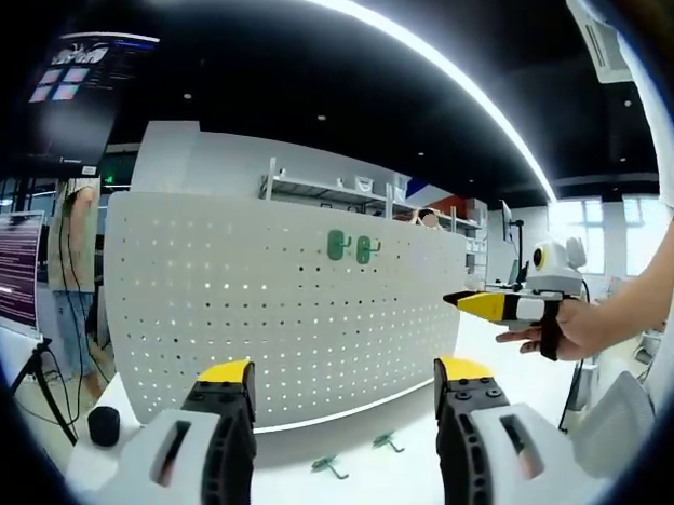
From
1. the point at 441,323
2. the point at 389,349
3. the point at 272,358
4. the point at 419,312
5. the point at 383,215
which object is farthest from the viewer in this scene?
the point at 383,215

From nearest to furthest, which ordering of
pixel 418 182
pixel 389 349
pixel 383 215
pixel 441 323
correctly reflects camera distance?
pixel 389 349 < pixel 441 323 < pixel 383 215 < pixel 418 182

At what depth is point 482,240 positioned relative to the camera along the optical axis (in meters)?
4.236

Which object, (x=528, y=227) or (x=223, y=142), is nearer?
(x=223, y=142)

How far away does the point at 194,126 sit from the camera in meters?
2.085

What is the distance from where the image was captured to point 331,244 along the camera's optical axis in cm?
33.7

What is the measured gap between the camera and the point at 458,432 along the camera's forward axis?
0.054 meters

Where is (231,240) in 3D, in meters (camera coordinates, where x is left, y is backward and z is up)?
(0.135, -0.272, 0.016)

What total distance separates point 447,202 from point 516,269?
3004mm

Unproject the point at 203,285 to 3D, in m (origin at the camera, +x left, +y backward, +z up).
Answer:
(0.171, -0.255, -0.041)

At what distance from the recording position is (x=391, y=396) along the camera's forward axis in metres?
0.409

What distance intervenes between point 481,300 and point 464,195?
512.9cm

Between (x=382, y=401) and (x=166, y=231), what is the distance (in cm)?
48.8

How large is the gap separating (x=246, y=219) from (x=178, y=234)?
9.5cm

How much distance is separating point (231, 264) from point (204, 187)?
2.658 m

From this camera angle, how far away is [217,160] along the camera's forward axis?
241.2 cm

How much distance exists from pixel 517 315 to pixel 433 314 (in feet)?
0.992

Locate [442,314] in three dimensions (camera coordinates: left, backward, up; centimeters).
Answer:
(-24.2, -47.3, -14.3)

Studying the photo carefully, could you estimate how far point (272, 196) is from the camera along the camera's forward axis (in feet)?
8.610

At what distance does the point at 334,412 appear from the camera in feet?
1.133

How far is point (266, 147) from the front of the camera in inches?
106.33

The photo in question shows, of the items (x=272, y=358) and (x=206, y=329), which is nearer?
(x=206, y=329)
